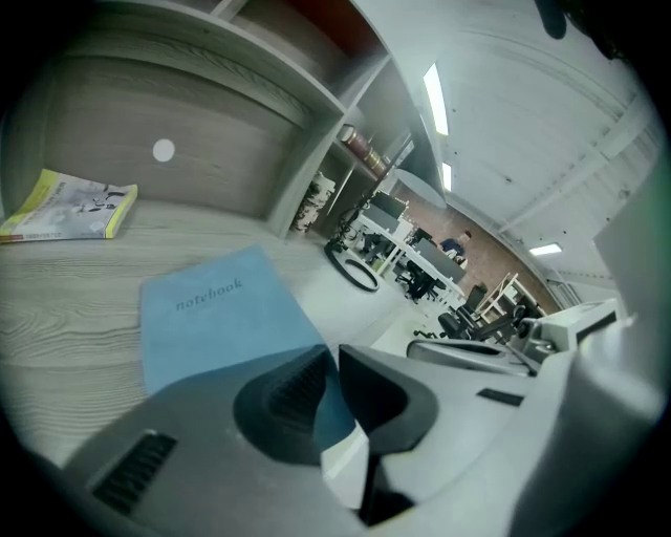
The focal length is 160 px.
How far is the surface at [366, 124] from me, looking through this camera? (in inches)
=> ~16.9 in
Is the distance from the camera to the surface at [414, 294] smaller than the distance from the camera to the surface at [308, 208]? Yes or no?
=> no
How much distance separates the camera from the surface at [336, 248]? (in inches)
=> ~18.8 in
